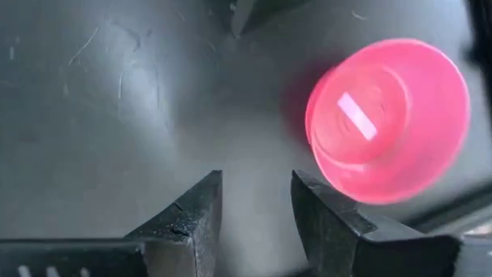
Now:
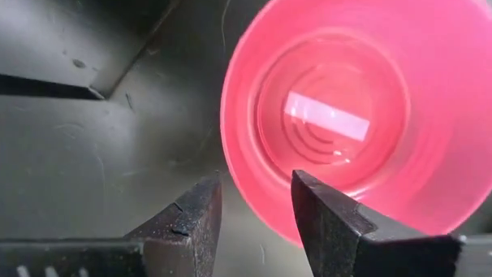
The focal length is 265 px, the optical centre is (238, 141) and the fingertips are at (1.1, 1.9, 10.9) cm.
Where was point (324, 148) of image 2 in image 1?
[346, 133]
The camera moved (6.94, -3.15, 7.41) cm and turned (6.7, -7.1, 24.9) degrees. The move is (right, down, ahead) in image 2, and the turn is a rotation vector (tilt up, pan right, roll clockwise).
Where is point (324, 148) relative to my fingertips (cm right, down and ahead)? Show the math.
Match in image 1: (346, 133)
Lens distortion: small
With the camera's turn undone = (346, 133) rotated by (-6.7, 7.1, -24.9) degrees = (377, 109)
Shift in x = 377 - 324 = 53 px
Pixels from centre = 377 - 238 = 139 px
Depth = (focal length * move right - pixels from centre * move ahead) / shift = (265 * 6.94 - 139 * 7.41) / 53 = (1839.1 - 1029.99) / 53 = 809.11 / 53 = 15.3 cm
Right of the camera = (x - centre x) * depth / focal length = (324 - 238) * 15.3 / 265 = 5.0 cm
Down from the camera = (y - centre y) * depth / focal length = (148 - 141) * 15.3 / 265 = 0.4 cm
From the fingertips = (right, down, depth) - fingertips = (5.0, 0.4, 15.3) - (1.1, 1.9, 10.9) = (3.9, -1.5, 4.4) cm
Is that point where the fingertips would close? no
